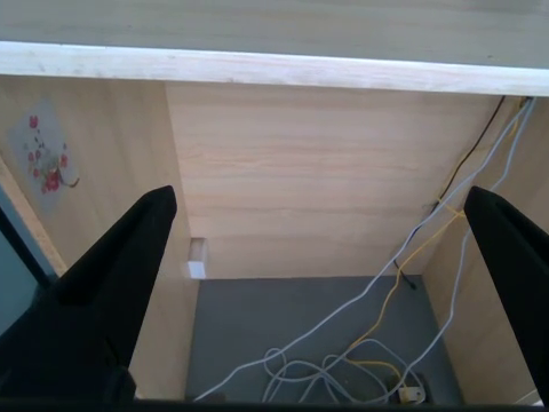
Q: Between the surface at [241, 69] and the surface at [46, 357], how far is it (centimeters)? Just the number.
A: 11.8
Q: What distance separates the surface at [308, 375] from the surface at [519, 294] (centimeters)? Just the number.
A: 99.7
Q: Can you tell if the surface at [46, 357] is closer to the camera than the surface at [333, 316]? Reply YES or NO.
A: YES
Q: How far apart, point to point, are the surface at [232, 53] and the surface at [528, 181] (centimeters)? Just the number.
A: 80.6
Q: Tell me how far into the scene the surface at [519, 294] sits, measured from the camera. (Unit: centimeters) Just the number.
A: 9.5
